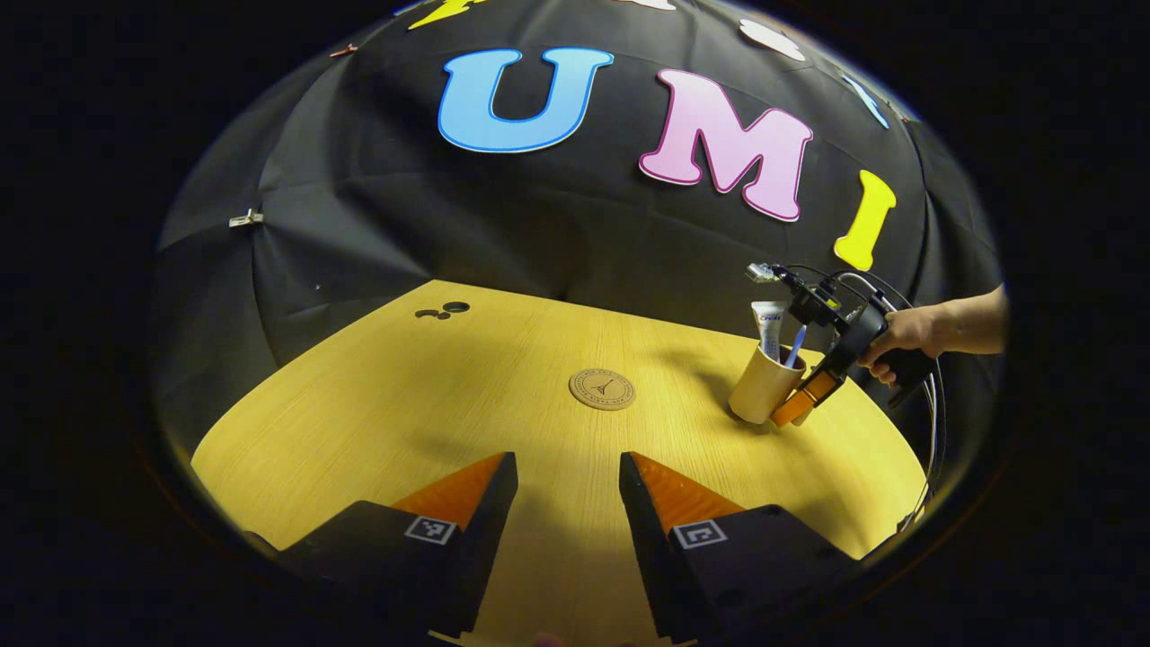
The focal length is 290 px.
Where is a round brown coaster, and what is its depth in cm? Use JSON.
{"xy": [601, 389], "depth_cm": 37.2}
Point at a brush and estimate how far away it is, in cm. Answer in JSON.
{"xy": [796, 346], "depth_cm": 29.2}
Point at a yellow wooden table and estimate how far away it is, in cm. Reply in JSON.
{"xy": [404, 423], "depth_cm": 24.7}
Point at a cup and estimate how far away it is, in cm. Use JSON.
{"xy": [760, 387], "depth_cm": 30.9}
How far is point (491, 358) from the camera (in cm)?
40.1
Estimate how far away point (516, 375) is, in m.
0.375
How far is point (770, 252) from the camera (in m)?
0.487
